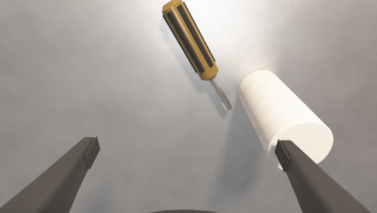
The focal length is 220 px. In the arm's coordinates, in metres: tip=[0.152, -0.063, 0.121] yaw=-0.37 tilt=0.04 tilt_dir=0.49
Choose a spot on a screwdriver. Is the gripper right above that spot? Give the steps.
Screwdriver: at (193, 45)
Spot straight below the gripper: (186, 83)
Offset right in the picture ≈ 0.004 m
Offset up in the picture ≈ 0.037 m
Picture right, in the arm's axes = (cos(yaw), sin(yaw)) = (cos(-0.37), sin(-0.37)) = (0.932, -0.362)
Picture up, in the arm's axes = (-sin(yaw), cos(yaw)) = (0.362, 0.932)
Move = offset right · picture right + offset up · picture up = 0.004 · (0.932, -0.362) + 0.037 · (0.362, 0.932) = (0.017, 0.033) m
Goal = tip + move = (0.152, -0.063) + (0.017, 0.033) = (0.169, -0.030) m
Distance to move = √(0.017² + 0.033²) = 0.037 m
Lined up (within 0.02 m)? 0.037 ≥ 0.02, so no
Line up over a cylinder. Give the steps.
Cylinder: at (282, 117)
Spot straight below the gripper: (186, 83)
Offset right in the picture ≈ 0.053 m
Offset up in the picture ≈ 0.010 m, ignoring height (the point only appears below the landing spot because of the viewpoint)
Picture right, in the arm's axes = (cos(yaw), sin(yaw)) = (cos(-0.37), sin(-0.37)) = (0.932, -0.362)
Picture up, in the arm's axes = (-sin(yaw), cos(yaw)) = (0.362, 0.932)
Move = offset right · picture right + offset up · picture up = 0.053 · (0.932, -0.362) + 0.010 · (0.362, 0.932) = (0.053, -0.010) m
Goal = tip + move = (0.152, -0.063) + (0.053, -0.010) = (0.205, -0.073) m
Distance to move = √(0.053² + (-0.010)²) = 0.054 m
Already lined up (within 0.02 m)? 0.054 ≥ 0.02, so no
